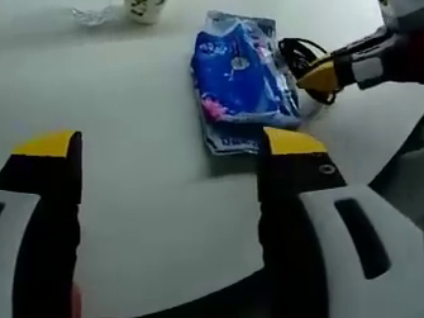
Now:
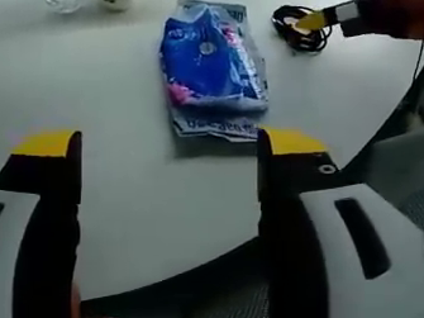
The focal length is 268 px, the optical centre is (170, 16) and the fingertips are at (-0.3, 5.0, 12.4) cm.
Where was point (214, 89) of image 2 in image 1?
[248, 105]
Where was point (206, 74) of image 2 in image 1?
[240, 90]
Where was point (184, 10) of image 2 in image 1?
[213, 24]
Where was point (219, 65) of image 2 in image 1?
[253, 80]
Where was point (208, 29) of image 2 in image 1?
[240, 44]
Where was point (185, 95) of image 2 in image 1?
[219, 112]
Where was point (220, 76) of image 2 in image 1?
[255, 92]
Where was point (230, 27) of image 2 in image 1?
[260, 41]
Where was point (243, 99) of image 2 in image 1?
[278, 116]
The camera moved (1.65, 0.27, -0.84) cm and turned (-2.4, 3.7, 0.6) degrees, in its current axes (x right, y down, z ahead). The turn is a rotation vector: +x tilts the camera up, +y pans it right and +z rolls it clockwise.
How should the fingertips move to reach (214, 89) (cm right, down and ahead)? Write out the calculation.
In image 1: (248, 105)
Lens distortion: too large to triangulate
Depth by eye: about 26.3 cm
Right of the camera: about 4.5 cm
Down from the camera: about 7.4 cm
From the fingertips = (right, down, depth) - fingertips = (4.5, 7.4, 26.3) - (-0.3, 5.0, 12.4) = (4.8, 2.4, 13.9) cm
Between the fingers? no
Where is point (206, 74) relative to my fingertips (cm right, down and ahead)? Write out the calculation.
In image 1: (240, 90)
Lens distortion: too large to triangulate
Depth by eye: about 28.2 cm
Right of the camera = (x - centre x) * depth / focal length = (206 - 170) * 28.2 / 268 = 3.8 cm
Down from the camera = (y - centre y) * depth / focal length = (74 - 16) * 28.2 / 268 = 6.1 cm
From the fingertips = (right, down, depth) - fingertips = (3.8, 6.1, 28.2) - (-0.3, 5.0, 12.4) = (4.1, 1.1, 15.8) cm
Between the fingers? no
